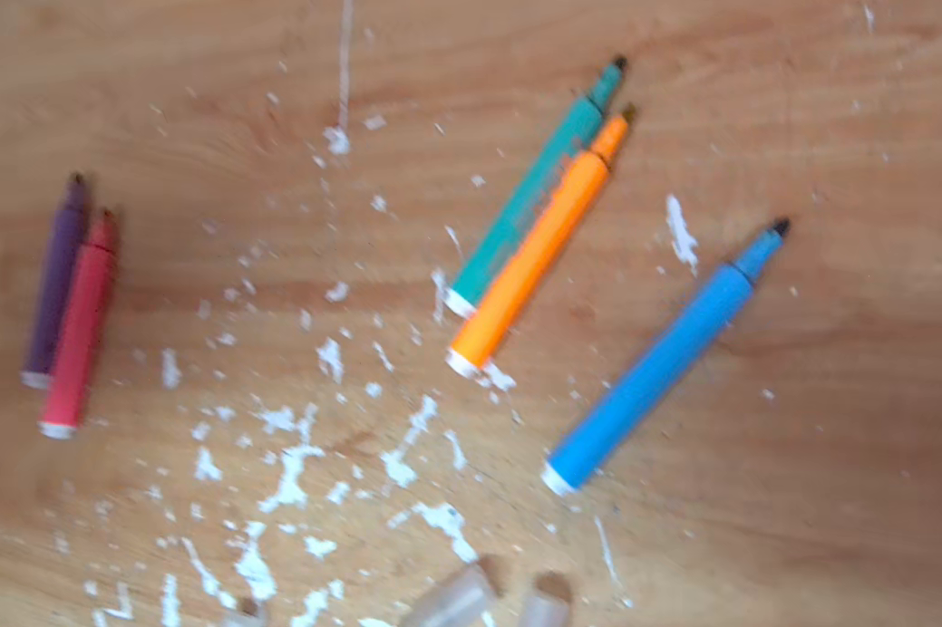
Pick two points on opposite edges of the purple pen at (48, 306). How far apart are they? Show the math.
Actual size ≈ 12.2 cm
Edges: (27, 384), (84, 175)
Size in pixels = √((84 − 27)² + (384 − 175)²) = 217 px
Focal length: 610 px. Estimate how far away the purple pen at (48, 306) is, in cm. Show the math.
Distance from the camera = focal length × actual size ÷ size in pixels = 610 × 12.2 ÷ 217 = 34.3 cm
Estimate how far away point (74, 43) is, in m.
0.42
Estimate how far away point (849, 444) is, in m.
0.20
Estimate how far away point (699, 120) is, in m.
0.25
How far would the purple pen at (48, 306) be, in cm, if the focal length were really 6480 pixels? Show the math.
Distance from the camera = focal length × actual size ÷ size in pixels = 6480 × 12.2 ÷ 217 = 364.3 cm
